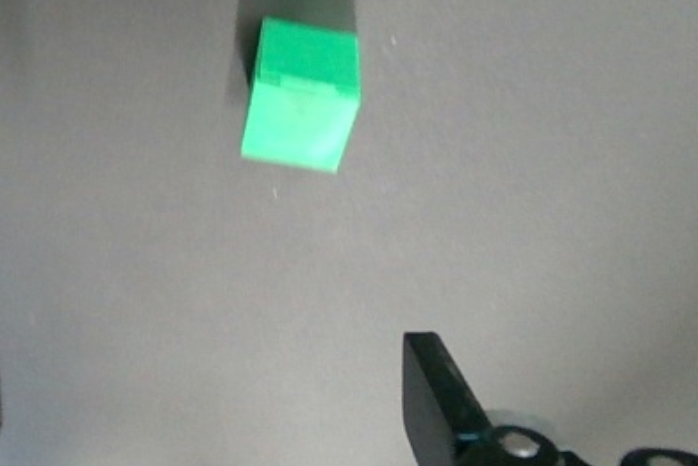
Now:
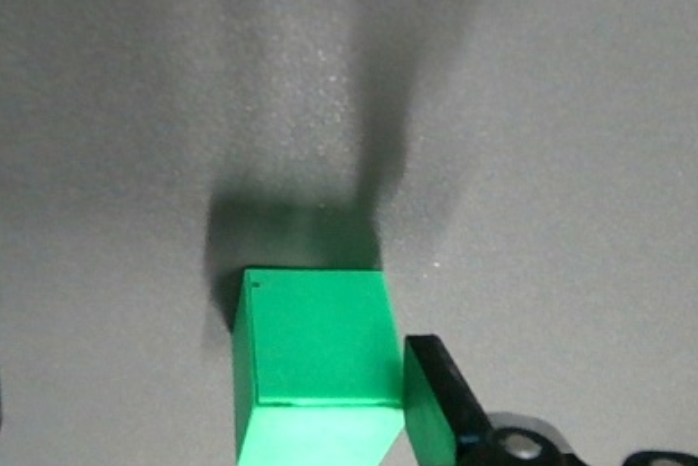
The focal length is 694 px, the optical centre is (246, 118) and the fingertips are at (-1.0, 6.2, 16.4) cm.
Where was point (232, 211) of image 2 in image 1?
out of view
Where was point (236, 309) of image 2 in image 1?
[255, 53]
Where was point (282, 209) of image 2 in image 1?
out of view
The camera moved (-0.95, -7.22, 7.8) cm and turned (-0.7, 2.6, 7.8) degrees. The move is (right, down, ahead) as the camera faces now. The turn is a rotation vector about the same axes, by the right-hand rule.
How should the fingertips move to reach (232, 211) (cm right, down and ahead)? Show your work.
Same point in image 1: out of view, so can't triangulate
Depth by eye ~ 15.0 cm
Right of the camera = (x - centre x) * depth / focal length = (232 - 246) * 15.0 / 694 = -0.3 cm
Down from the camera = (y - centre y) * depth / focal length = (211 - 118) * 15.0 / 694 = 2.0 cm
From the fingertips = (right, down, depth) - fingertips = (-0.3, 2.0, 15.0) - (-1.0, 6.2, 16.4) = (0.7, -4.2, -1.4) cm
Between the fingers? no
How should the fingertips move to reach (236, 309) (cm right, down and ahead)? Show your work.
Same point in image 1: (255, 53)
Lens distortion: small
Without the rotation = (255, 53) rotated by (0.7, -2.6, -7.8) degrees = (214, 46)
Disparity in y = 46 - 309 = -263 px
Pixels from centre = 46 - 118 = -72 px
Depth = (focal length * move down - pixels from centre * move ahead) / disparity = (694 * (-7.22) - (-72) * 7.8) / (-263) = (-5010.68 - (-561.6)) / (-263) = -4449.08 / (-263) = 16.9 cm
Right of the camera = (x - centre x) * depth / focal length = (236 - 246) * 16.9 / 694 = -0.2 cm
Down from the camera = (y - centre y) * depth / focal length = (309 - 118) * 16.9 / 694 = 4.7 cm
From the fingertips = (right, down, depth) - fingertips = (-0.2, 4.7, 16.9) - (-1.0, 6.2, 16.4) = (0.8, -1.5, 0.5) cm
Between the fingers? maybe
